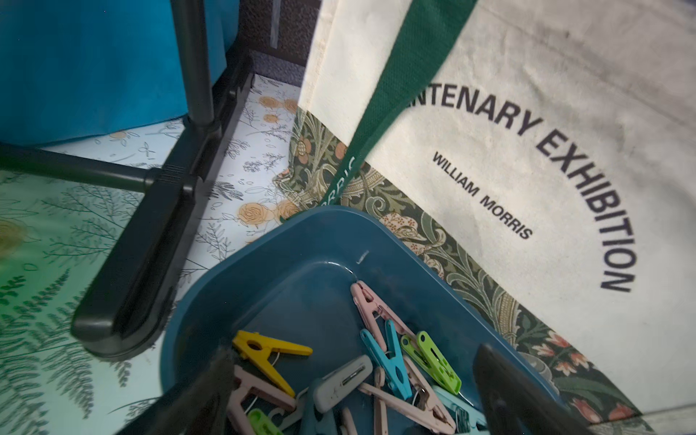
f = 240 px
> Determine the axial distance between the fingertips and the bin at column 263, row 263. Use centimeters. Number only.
8.0
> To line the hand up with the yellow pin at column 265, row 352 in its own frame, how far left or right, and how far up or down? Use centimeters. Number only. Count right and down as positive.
[-6.1, 6.5]
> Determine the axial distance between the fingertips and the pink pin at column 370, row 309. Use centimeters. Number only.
9.3
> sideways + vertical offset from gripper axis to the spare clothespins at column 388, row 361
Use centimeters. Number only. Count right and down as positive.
[2.7, 8.5]
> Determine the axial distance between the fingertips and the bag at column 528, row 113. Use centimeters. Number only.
8.3
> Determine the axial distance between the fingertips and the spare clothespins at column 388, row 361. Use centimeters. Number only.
5.8
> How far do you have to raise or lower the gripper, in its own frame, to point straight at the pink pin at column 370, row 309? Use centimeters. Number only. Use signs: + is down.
7.1
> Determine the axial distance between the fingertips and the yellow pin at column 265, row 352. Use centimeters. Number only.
5.0
